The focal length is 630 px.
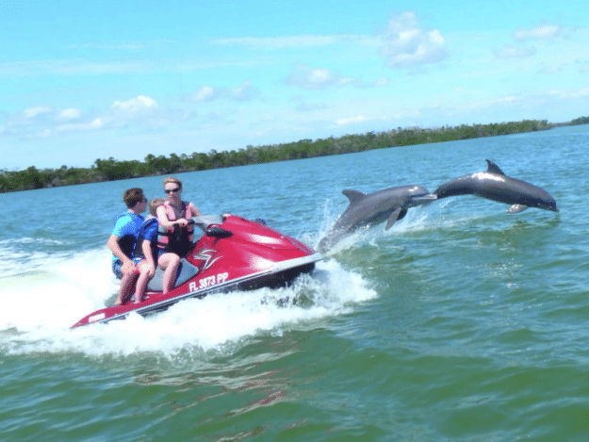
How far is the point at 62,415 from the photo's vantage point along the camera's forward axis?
5.81 meters

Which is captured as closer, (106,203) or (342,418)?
(342,418)

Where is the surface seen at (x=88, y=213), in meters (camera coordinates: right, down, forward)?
(-9.49, -0.35, 29.37)

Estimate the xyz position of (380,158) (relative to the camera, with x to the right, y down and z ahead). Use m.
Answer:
(7.59, -5.50, 55.84)

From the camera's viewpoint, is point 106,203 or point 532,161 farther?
point 106,203

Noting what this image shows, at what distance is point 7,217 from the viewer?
110ft

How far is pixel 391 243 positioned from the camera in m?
12.7

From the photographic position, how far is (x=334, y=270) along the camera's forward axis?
29.1ft

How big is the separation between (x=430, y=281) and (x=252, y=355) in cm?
346

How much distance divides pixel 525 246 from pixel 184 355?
6459 millimetres

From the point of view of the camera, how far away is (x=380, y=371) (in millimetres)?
5870

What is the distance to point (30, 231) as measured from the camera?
2378 cm

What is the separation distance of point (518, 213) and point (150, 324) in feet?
31.2

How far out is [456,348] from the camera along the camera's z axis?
6.17 m

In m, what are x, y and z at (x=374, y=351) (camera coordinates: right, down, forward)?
(0.80, 1.32, 6.34)

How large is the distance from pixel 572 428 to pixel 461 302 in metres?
3.37

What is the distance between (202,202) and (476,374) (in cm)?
2481

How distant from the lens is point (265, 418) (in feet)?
17.0

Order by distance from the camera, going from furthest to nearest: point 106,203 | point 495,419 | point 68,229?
point 106,203, point 68,229, point 495,419

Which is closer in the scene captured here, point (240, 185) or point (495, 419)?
point (495, 419)

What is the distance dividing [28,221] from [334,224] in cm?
2068

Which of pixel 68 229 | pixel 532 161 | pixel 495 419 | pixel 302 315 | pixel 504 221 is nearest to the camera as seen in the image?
pixel 495 419

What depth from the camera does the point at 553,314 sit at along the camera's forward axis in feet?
22.6
